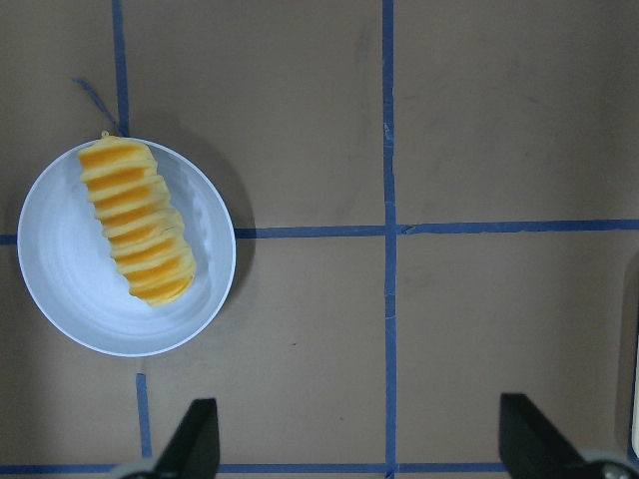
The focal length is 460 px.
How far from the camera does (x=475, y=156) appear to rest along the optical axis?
1.386ft

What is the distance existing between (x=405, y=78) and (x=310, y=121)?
94 mm

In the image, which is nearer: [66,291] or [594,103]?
[594,103]

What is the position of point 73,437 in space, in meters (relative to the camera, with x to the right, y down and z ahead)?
(-0.252, 0.201, 0.469)

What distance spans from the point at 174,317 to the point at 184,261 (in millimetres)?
67

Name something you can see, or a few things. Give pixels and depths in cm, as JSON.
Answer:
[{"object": "bread", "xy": [134, 222], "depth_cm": 38.7}]

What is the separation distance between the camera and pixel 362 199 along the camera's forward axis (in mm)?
430

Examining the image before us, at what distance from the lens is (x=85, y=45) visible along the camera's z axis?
420mm

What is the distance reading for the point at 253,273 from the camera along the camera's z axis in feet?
1.452

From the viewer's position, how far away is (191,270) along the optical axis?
416 millimetres

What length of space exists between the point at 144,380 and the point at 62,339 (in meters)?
0.090

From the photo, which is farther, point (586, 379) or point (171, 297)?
point (586, 379)

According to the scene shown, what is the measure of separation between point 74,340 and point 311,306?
0.237 m

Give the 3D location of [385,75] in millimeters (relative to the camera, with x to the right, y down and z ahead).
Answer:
(58, -147, 416)

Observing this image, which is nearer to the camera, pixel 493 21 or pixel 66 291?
pixel 493 21

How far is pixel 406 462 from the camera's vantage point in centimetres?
46.1

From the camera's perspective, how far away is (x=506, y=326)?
1.448 ft

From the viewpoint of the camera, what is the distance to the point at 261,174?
1.412 feet
